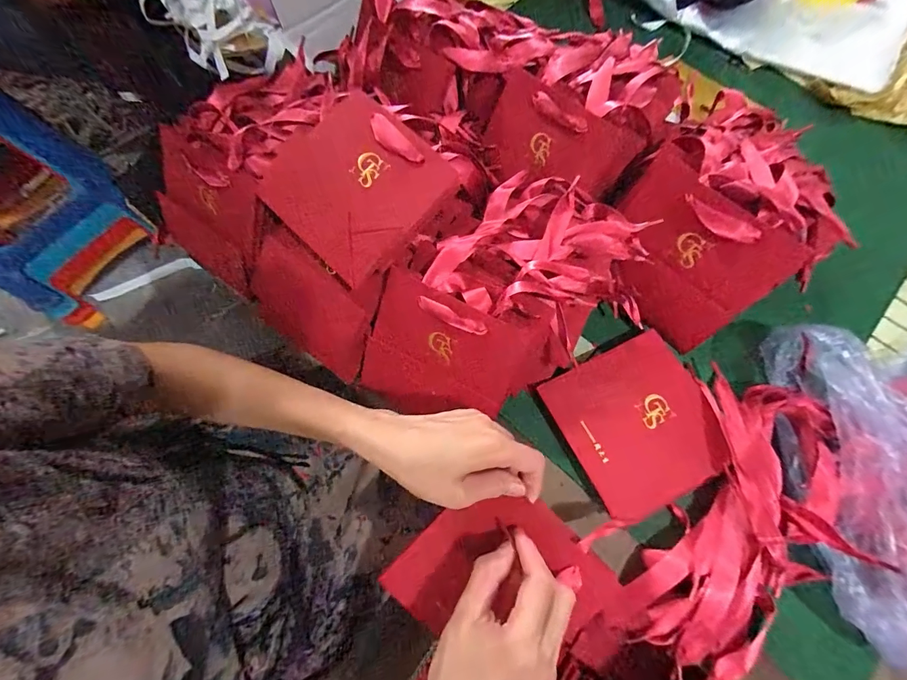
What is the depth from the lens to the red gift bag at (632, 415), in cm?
36.9
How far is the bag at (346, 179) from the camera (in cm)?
37.0
